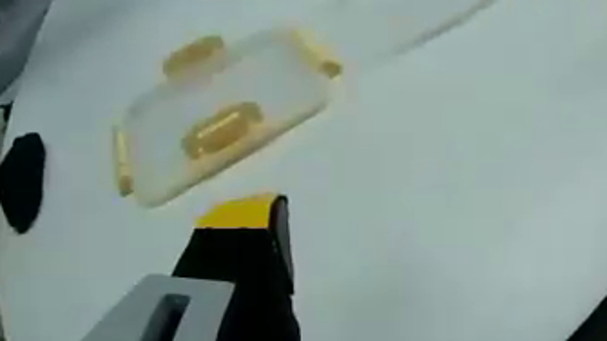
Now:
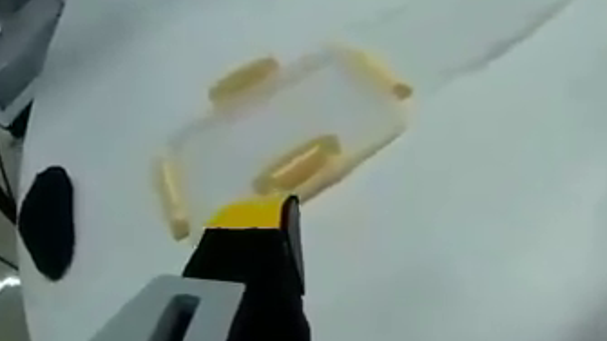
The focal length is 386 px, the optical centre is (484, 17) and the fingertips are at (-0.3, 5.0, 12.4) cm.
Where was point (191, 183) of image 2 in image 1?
[139, 146]
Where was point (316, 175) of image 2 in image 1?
[240, 140]
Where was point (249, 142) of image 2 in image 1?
[190, 110]
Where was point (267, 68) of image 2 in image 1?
[213, 45]
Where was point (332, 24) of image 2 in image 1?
[294, 9]
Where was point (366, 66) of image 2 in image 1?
[301, 45]
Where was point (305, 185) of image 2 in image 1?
[231, 149]
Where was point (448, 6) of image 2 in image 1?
out of view
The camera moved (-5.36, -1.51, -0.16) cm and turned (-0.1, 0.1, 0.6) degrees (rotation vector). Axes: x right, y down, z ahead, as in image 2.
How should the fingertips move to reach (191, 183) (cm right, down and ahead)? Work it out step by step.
In image 1: (139, 146)
Lens distortion: too large to triangulate
Depth by eye: about 19.1 cm
Right of the camera: about -20.4 cm
Down from the camera: about 11.5 cm
Offset = (right, down, depth) - fingertips = (-20.4, 11.5, 19.1) - (-0.3, 5.0, 12.4) = (-20.1, 6.5, 6.7) cm
If I closed now, would that point be between the fingertips? no
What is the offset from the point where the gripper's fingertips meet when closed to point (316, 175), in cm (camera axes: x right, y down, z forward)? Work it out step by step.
In image 1: (240, 140)
Lens distortion: too large to triangulate
Depth by eye: about 19.8 cm
Right of the camera: about -9.9 cm
Down from the camera: about 9.3 cm
Offset = (right, down, depth) - fingertips = (-9.9, 9.3, 19.8) - (-0.3, 5.0, 12.4) = (-9.6, 4.3, 7.4) cm
If I closed now, would that point be between the fingertips? no
